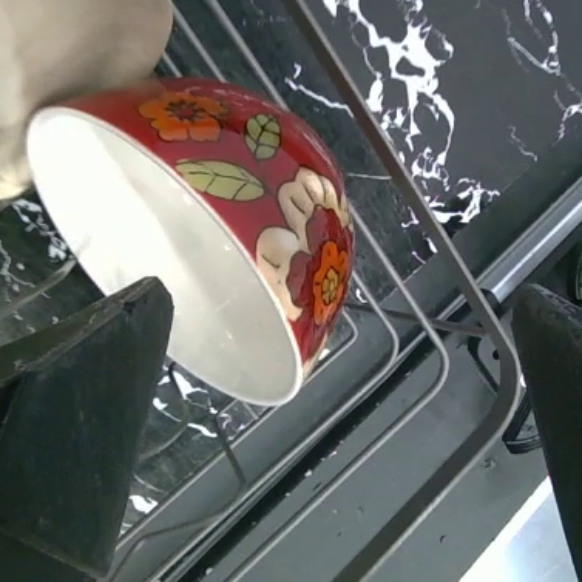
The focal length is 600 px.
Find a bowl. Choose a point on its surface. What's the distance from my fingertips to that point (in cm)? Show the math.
Where the fingertips would meet: pixel (343, 297), depth ≈ 14.9 cm
Bowl: pixel (189, 182), depth ≈ 14.4 cm
Ahead = object depth - fingertip depth = 14.4 - 14.9 = -0.5 cm
Right of the fingertips ≈ -3.7 cm
Down from the fingertips ≈ -2.8 cm
Straight-line distance = √(ahead² + right² + down²) = √((-0.5)² + (-3.7)² + (-2.8)²) = 4.7 cm
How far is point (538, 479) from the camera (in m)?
0.362
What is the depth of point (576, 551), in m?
0.107
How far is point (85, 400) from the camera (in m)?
0.099
